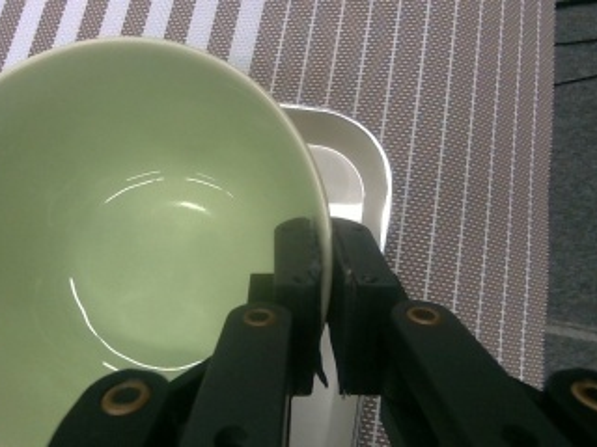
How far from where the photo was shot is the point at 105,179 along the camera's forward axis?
0.152 metres

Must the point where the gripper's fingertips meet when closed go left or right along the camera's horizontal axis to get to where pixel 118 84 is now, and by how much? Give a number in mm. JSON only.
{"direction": "left", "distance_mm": 53}

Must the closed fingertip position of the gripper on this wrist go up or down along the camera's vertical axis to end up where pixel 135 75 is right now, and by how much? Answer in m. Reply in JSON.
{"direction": "up", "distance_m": 0.046}

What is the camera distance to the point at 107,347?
14.8 cm

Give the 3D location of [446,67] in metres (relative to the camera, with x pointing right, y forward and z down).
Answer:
(0.065, 0.181, -0.069)

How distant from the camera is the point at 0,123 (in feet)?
0.339

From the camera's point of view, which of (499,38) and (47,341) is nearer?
(47,341)

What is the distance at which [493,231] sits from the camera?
0.174 meters

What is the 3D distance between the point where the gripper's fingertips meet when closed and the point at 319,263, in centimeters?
2.8

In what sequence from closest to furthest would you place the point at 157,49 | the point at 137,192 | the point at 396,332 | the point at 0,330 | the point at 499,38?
the point at 396,332, the point at 157,49, the point at 0,330, the point at 137,192, the point at 499,38

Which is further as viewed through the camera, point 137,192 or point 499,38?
point 499,38

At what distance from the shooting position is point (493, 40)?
19.1 centimetres

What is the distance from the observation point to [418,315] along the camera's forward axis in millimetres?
71

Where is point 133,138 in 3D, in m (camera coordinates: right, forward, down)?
(-0.057, 0.138, -0.029)

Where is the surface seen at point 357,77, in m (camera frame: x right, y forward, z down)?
(0.026, 0.181, -0.065)

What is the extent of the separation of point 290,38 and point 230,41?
0.028 metres

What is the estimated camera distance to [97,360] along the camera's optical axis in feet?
0.468

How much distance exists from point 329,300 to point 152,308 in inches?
3.74

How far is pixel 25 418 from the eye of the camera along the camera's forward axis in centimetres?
10.0

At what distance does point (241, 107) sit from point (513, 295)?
0.138 metres

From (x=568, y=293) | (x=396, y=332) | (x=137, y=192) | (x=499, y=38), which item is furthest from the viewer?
(x=568, y=293)

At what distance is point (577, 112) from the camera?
2.849 feet

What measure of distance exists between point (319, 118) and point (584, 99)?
945mm

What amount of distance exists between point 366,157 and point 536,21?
122 millimetres

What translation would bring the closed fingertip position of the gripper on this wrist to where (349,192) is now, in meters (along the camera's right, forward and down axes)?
(0.017, 0.056, -0.019)

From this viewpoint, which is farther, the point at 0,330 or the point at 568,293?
the point at 568,293

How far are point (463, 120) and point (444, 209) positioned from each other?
0.137ft
